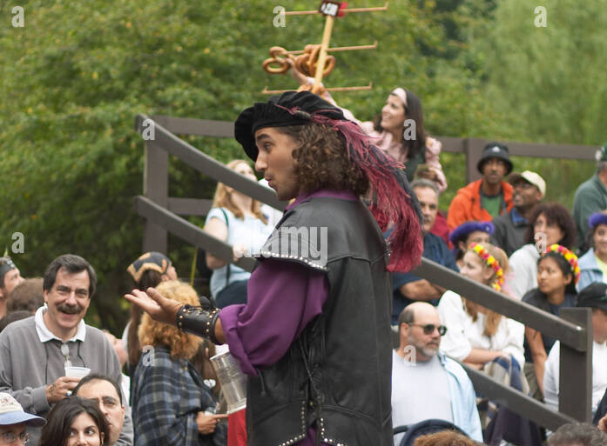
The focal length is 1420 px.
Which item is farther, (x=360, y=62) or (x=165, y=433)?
(x=360, y=62)

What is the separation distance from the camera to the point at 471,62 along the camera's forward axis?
3370cm

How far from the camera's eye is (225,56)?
51.6 feet

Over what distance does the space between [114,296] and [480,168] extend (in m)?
6.16

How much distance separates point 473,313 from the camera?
8611 mm

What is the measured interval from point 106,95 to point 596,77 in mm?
18822

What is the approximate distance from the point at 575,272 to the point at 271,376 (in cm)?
458

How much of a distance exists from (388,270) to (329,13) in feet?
12.9

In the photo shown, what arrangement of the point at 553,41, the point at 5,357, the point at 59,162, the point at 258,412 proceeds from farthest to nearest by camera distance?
the point at 553,41 → the point at 59,162 → the point at 5,357 → the point at 258,412

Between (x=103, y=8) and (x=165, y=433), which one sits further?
(x=103, y=8)

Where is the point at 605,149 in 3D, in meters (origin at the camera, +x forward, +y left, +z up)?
(11.17, -2.35, 0.57)

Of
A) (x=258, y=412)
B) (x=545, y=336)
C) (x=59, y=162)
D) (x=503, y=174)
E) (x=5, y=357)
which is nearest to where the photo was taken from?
(x=258, y=412)

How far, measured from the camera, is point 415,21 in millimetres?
20343

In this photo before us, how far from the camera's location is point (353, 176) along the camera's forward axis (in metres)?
4.73

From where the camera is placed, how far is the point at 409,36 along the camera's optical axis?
2043cm

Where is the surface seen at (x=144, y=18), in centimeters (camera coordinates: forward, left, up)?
(1589, 177, 227)

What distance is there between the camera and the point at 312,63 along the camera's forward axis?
328 inches

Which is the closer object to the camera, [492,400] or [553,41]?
[492,400]

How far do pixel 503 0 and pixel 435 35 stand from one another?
552 inches

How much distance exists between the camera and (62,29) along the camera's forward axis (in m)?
16.4

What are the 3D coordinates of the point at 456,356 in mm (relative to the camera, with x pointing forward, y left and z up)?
(8310, -895, -778)

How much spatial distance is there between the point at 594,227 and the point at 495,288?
115 centimetres

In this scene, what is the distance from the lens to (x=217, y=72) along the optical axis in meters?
16.0
